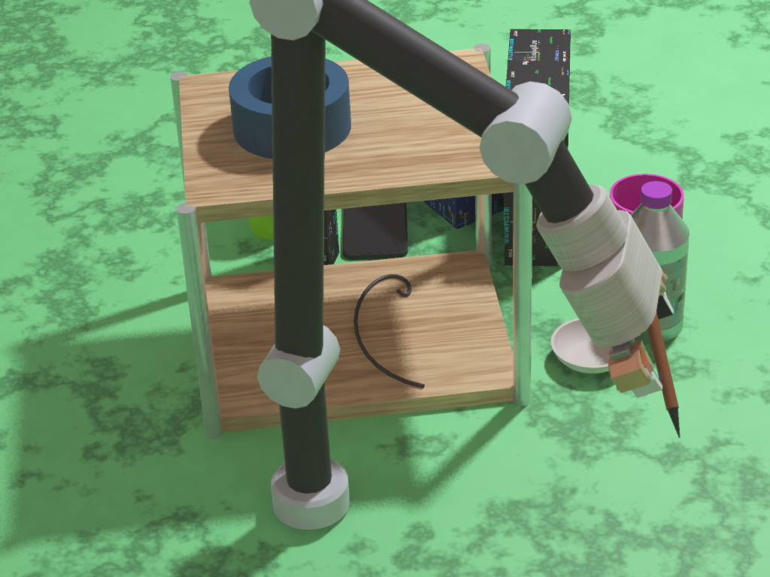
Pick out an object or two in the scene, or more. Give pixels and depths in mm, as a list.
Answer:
- pen [664, 372]: 1470 mm

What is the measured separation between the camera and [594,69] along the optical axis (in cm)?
234.0

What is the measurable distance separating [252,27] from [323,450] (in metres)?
0.948

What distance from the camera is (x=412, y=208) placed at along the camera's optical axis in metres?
2.107

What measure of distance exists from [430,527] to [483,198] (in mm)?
416

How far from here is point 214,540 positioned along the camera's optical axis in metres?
1.690

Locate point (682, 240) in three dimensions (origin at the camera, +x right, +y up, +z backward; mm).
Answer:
(293, 48, -1834)

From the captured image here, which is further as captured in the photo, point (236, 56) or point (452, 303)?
point (236, 56)

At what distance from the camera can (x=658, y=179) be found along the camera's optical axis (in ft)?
6.537

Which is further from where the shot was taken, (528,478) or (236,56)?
(236,56)

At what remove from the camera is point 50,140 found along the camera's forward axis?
2257mm

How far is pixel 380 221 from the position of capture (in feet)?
6.807

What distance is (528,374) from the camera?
1802 millimetres

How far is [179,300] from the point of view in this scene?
6.511ft

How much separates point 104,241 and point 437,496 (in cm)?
56.3

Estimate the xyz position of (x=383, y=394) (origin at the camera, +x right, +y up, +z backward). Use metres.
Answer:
(-0.001, -0.103, -1.819)

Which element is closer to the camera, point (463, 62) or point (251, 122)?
point (463, 62)

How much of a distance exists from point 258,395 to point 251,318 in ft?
0.410
